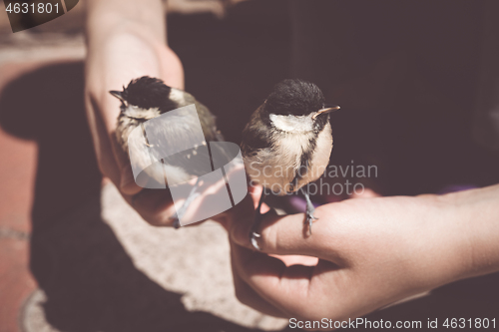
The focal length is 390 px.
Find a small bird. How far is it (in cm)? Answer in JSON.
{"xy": [287, 143], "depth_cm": 15.6}
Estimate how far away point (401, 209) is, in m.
0.171
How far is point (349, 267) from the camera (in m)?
0.173
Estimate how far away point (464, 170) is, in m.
0.230
